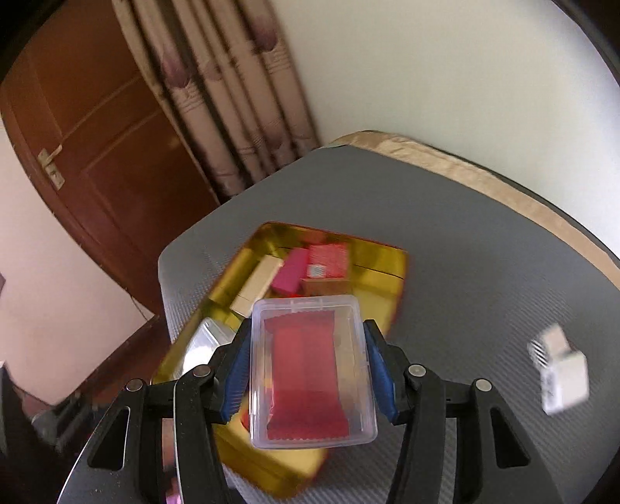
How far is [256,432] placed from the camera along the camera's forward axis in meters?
0.076

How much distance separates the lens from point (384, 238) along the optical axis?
32.1 cm

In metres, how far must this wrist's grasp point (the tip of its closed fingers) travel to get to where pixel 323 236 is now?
0.147

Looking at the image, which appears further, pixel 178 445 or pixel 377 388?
pixel 377 388

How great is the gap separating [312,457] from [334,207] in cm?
35.6

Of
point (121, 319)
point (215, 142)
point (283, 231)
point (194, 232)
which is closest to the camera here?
point (283, 231)

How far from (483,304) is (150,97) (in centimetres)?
94.0

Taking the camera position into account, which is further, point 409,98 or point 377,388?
point 409,98

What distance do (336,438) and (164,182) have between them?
874 millimetres

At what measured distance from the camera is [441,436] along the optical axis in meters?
0.044

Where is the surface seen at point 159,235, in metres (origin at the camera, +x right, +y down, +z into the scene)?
(-0.577, -0.100, 0.793)

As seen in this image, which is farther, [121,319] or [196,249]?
[121,319]

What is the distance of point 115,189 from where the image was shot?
0.595 meters

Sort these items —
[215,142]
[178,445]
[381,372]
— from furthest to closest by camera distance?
[215,142] → [381,372] → [178,445]

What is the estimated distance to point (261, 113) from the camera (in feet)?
2.164

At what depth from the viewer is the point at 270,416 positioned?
3.13 inches

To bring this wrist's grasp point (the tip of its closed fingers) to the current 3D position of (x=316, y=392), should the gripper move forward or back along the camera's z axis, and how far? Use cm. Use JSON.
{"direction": "back", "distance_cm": 4.5}

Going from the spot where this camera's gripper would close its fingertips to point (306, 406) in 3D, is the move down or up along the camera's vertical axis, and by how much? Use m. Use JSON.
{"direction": "down", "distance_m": 0.020}

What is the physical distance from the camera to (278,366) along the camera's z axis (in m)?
0.091

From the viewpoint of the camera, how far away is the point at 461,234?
0.944ft

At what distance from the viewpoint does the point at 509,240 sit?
0.834ft

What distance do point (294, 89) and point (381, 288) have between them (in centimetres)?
65.2

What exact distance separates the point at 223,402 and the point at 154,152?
83.6cm

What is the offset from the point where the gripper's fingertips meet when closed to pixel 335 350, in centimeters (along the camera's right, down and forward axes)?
(1.0, 0.0, -3.5)

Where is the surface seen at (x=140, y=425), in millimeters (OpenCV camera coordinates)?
(-50, 49, 45)

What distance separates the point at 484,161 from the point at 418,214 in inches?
7.80

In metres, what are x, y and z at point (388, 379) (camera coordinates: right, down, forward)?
(0.027, 0.040, 0.073)
